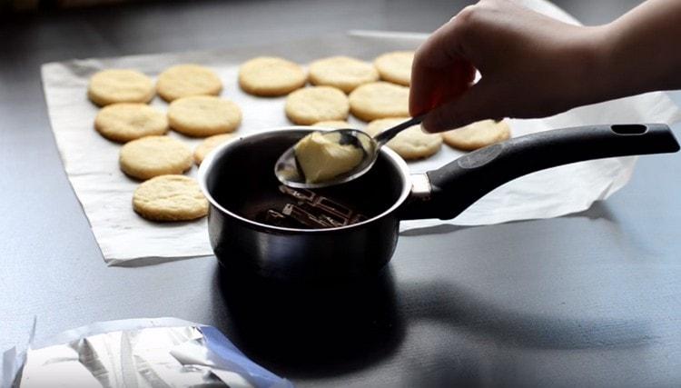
How long is the pat of butter physically?
1.6 in
What's the physical length of the pale baked cookie at <408, 139>?
2.1 in
How much length does the cookie with cracked surface at <170, 199> have?
1.9 in
